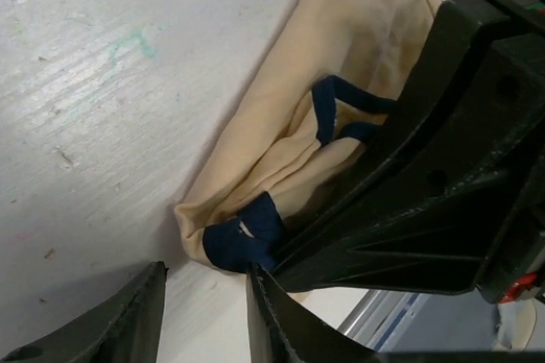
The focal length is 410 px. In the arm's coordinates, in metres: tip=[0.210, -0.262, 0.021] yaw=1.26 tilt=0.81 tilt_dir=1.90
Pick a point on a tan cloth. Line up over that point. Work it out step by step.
Tan cloth: at (358, 25)
Where the gripper would land: (206, 267)
Gap right in the picture ≈ 0.076 m
Gap up in the picture ≈ 0.082 m
Picture right, in the arm's axes = (cos(yaw), sin(yaw)) = (cos(1.26), sin(1.26)) = (0.306, 0.952)
Picture up, in the arm's axes = (-sin(yaw), cos(yaw)) = (-0.952, 0.306)
Move = gap right * picture right + gap up * picture up = 0.076 * (0.306, 0.952) + 0.082 * (-0.952, 0.306) = (-0.055, 0.097) m
Goal = tip + move = (0.210, -0.262) + (-0.055, 0.097) = (0.155, -0.165) m
Distance to move = sqrt((-0.055)^2 + 0.097^2) = 0.112 m
Lined up already (within 0.02 m)? 0.112 >= 0.02, so no
